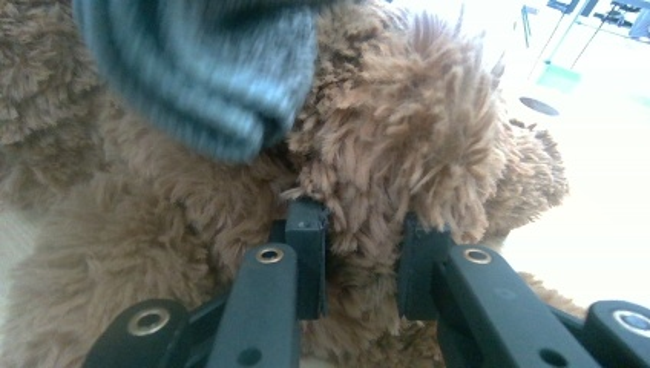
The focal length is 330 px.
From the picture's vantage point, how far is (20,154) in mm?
127

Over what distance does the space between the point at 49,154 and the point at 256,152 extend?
0.093 m

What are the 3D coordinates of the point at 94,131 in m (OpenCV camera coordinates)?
(-0.083, -0.019, 0.120)

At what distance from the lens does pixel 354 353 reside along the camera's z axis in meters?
0.095

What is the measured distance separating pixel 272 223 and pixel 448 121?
0.171ft

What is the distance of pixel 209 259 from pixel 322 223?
38 millimetres

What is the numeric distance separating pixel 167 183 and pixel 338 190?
5.3cm

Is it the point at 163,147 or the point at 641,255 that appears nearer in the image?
the point at 163,147

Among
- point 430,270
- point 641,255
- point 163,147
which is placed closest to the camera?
point 430,270

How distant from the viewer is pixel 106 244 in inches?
3.64

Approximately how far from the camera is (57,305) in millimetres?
85

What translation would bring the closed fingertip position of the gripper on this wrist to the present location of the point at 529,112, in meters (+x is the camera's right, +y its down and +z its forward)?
(0.225, -0.087, 0.266)

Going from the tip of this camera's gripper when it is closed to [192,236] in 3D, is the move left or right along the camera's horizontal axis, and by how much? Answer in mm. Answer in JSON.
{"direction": "left", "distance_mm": 47}

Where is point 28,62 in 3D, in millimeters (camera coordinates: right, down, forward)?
(-100, -41, 112)

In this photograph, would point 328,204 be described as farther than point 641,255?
No

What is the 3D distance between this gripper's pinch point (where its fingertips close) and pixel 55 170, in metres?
0.116

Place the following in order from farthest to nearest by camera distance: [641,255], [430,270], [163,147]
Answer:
[641,255], [163,147], [430,270]

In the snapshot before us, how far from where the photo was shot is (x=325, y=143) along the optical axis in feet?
0.277

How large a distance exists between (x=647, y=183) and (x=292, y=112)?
1.214ft

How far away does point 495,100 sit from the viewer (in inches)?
3.18

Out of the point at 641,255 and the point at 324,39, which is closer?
the point at 324,39

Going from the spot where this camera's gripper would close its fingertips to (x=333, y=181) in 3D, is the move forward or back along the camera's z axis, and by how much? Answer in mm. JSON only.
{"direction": "back", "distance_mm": 27}

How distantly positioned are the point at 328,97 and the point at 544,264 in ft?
0.595

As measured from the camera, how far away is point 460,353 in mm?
66

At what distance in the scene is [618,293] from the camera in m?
0.188

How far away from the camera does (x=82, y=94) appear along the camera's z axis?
0.117m

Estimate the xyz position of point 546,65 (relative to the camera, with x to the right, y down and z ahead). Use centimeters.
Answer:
(107.3, -57.2, 159.7)
